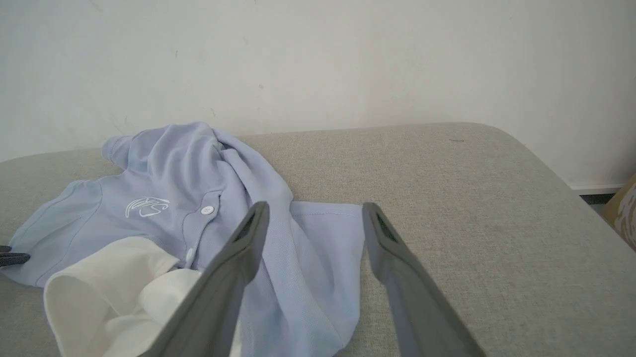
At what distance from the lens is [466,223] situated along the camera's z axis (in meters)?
0.243

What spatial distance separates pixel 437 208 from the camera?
0.260 metres

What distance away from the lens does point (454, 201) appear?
267 millimetres

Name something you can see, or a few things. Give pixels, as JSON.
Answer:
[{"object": "white baseboard", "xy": [594, 187]}]

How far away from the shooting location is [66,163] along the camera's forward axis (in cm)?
41.8

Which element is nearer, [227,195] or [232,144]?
[227,195]

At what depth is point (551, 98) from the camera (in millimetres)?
496

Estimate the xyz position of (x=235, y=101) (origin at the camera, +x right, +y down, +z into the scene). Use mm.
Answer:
(-175, -167, 536)

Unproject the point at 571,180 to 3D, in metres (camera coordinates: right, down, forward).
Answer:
(0.700, 0.007, 0.640)

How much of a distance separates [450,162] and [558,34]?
1.194 feet

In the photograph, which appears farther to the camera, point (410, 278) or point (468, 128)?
point (468, 128)

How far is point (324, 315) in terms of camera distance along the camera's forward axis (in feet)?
0.544

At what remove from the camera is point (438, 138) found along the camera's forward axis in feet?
1.253

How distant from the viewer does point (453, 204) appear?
0.864ft

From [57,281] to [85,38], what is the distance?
21.13 inches

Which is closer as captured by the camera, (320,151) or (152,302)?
(152,302)

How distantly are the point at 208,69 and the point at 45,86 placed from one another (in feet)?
1.318

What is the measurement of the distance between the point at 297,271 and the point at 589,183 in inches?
35.64
